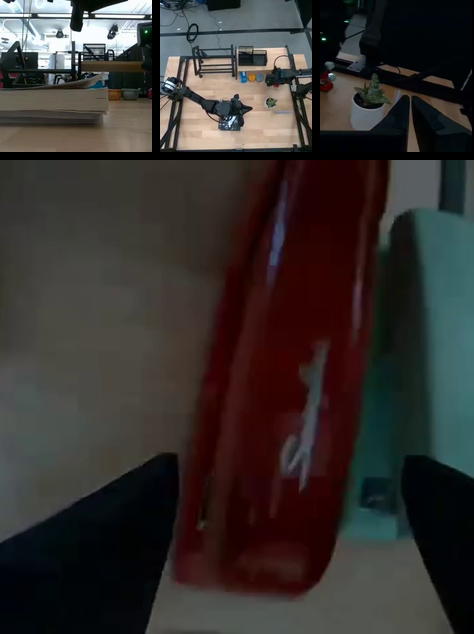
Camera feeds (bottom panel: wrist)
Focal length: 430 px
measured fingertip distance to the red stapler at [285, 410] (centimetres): 1.5
